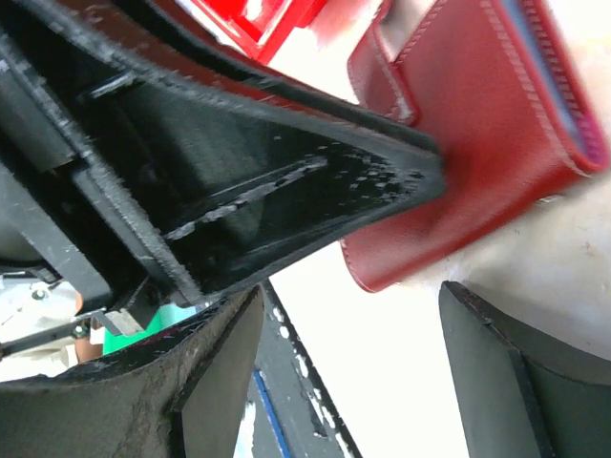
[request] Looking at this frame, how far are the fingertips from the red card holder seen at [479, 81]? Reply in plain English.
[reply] The distance from the fingertips to the red card holder seen at [479, 81] is 3.1 in.
